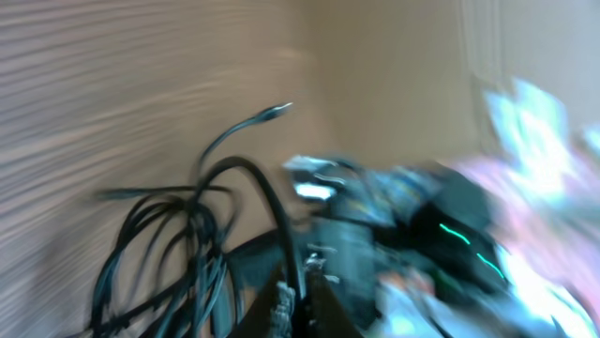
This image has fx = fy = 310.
Depth estimate for the point at (99,203), please. Give it in inches. No need to be exact.
=> 10 inches
The point at (15,211) — depth? Give it in inches. No need to be exact.
=> 8 inches
Estimate the distance from the camera to the point at (112,249). Give it in inches. No need to be exact.
=> 10 inches
depth check: the point at (78,150) vs the point at (157,102), which is farther
=> the point at (157,102)
Given the point at (121,249) and the point at (42,150), return the one farther from the camera.
=> the point at (121,249)
What's the as-the-crow-flies distance from the point at (99,203) to the point at (157,102)? Give it in inches. No need to be exact.
=> 5 inches
The point at (121,249) and the point at (78,150): distance? Give it in inches. No need to be exact.
=> 3 inches
